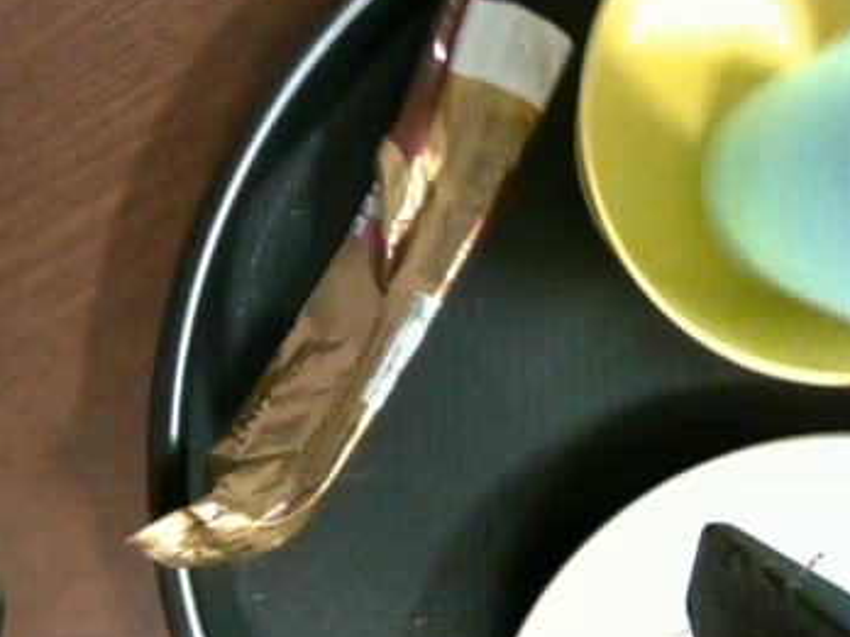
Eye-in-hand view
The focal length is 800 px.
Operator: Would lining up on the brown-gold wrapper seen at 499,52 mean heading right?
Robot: Yes
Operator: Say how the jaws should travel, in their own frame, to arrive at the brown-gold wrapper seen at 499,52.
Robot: 0.038 metres to the right / 0.038 metres up / 0.134 metres forward.
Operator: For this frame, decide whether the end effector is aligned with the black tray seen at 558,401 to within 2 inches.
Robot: No
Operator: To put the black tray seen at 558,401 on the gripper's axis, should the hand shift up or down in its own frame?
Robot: Down.
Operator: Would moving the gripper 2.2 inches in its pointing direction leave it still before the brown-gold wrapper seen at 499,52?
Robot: Yes
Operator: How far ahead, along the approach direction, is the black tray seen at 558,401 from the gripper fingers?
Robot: Approximately 0.118 metres.
